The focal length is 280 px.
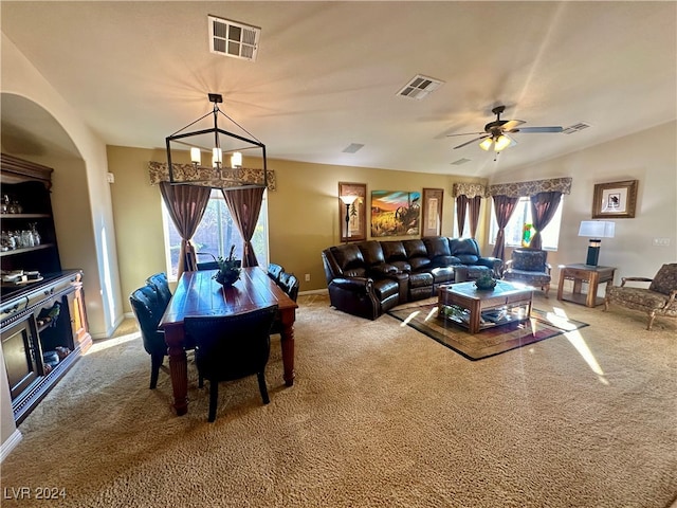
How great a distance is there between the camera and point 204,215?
15.2ft

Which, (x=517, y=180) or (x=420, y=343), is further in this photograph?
(x=517, y=180)

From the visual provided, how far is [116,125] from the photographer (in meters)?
3.34

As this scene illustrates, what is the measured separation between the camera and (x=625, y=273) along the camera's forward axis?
4895mm

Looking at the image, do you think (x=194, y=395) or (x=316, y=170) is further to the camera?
(x=316, y=170)

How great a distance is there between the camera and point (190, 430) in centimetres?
201

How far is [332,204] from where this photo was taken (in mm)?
5477

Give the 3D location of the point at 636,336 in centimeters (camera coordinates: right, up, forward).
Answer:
(369, -102, 348)

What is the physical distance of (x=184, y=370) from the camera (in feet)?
6.98

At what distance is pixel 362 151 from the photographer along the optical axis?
4805mm

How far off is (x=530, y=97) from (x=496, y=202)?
386cm

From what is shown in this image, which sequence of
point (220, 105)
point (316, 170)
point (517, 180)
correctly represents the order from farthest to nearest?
point (517, 180) → point (316, 170) → point (220, 105)

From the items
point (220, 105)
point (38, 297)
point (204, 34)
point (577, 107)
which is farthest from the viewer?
point (577, 107)

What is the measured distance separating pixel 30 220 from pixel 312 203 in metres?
3.68

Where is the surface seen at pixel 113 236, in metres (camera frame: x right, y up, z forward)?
(-3.19, 0.25, 3.98)

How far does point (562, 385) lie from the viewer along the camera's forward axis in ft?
8.12

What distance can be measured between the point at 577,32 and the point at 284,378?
3.88 m

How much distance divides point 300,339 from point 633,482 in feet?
9.30

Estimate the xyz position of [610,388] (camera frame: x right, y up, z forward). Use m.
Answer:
(2.36, -1.17, 2.43)

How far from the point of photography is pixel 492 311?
13.3 ft

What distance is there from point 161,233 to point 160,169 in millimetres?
941

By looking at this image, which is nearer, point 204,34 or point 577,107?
point 204,34

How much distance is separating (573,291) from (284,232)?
5515 mm
